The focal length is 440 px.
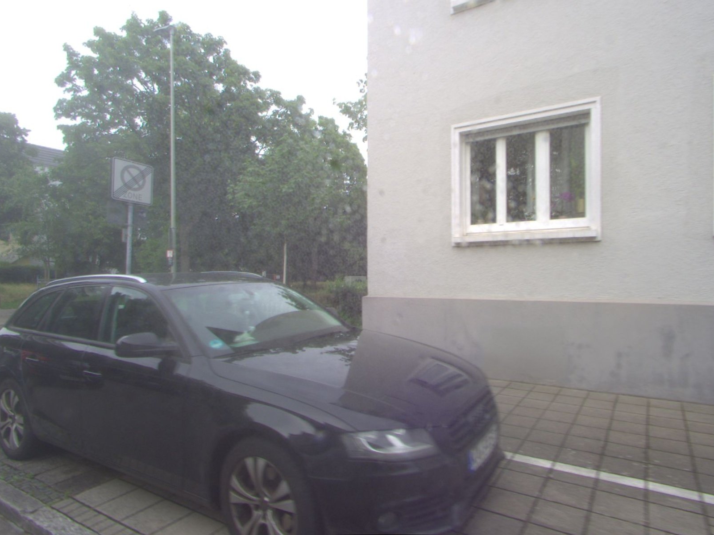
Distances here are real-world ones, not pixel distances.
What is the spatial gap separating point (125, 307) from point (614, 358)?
4884mm

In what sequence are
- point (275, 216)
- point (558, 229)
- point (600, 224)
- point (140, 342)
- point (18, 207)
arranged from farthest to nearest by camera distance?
1. point (18, 207)
2. point (275, 216)
3. point (558, 229)
4. point (600, 224)
5. point (140, 342)

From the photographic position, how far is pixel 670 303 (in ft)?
14.8

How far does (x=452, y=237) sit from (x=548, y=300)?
149cm

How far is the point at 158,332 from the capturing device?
365 centimetres

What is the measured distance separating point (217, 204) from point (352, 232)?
52.7ft

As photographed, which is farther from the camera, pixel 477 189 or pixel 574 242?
pixel 477 189

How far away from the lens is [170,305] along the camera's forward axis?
2.91 m

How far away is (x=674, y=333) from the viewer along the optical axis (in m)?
4.45

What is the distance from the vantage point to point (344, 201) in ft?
108

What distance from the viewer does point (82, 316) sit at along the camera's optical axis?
12.9 feet

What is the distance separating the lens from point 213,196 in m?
23.9

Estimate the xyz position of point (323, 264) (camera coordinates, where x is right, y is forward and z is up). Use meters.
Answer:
(-3.22, 43.29, 0.26)

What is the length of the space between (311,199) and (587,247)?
10.2m

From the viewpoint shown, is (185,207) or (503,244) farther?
(185,207)

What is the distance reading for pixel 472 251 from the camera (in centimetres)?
581

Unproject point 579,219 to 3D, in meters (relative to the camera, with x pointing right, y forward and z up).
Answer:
(2.94, 5.60, 0.61)

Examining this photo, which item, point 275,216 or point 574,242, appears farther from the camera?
point 275,216

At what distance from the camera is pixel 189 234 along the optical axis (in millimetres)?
23688

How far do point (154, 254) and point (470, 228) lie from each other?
28445mm

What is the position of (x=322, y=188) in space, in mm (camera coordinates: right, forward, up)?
(-1149, 15282, 2609)

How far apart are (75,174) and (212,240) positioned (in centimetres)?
953

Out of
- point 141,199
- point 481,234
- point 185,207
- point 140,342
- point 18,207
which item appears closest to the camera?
point 140,342
